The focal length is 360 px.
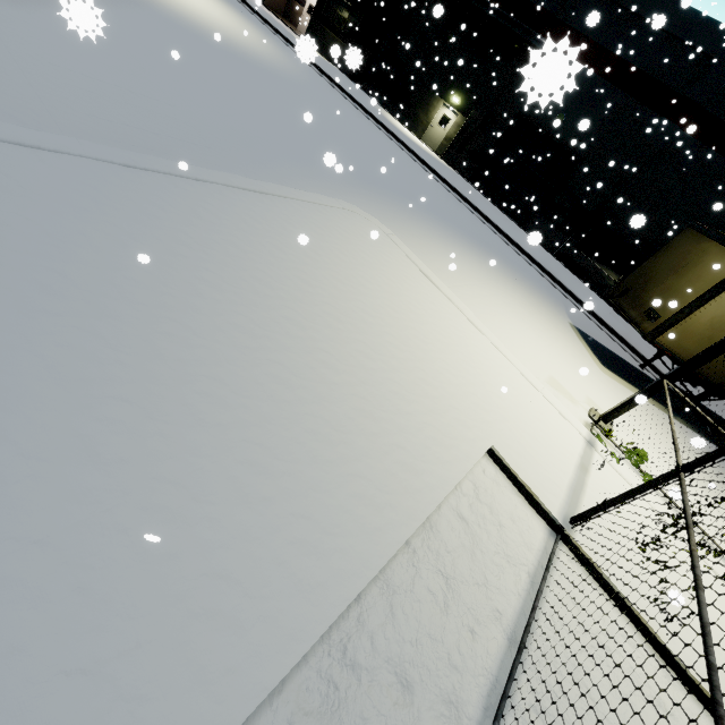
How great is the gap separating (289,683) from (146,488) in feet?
4.46

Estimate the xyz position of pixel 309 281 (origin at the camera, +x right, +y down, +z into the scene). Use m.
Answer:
(-0.68, -1.05, 4.69)

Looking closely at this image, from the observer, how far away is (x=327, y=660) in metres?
2.17

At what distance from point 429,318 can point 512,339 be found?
3.35 meters

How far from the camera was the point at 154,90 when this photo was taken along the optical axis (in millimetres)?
6832

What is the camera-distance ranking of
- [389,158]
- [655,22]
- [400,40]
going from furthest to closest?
[400,40] → [389,158] → [655,22]

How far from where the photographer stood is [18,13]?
5953 millimetres

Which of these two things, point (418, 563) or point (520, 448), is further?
point (520, 448)

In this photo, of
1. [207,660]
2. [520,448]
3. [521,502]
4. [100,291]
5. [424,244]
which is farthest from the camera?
[424,244]

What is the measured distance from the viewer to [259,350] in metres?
3.41

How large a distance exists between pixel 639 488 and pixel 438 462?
2080 mm

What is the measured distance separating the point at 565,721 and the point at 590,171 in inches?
958

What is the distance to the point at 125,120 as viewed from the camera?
17.9ft

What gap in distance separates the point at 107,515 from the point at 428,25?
3185 cm

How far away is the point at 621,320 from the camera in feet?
64.5

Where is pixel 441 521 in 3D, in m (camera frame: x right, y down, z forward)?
(0.73, 1.48, 3.37)

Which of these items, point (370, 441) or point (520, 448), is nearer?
point (370, 441)

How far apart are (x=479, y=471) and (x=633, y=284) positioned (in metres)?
10.4

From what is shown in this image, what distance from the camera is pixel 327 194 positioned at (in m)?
8.15

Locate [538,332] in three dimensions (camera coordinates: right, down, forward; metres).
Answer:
(4.76, -0.81, 9.80)

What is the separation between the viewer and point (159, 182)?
4336 mm

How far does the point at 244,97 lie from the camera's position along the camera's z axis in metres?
9.65

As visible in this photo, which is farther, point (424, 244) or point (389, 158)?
point (389, 158)
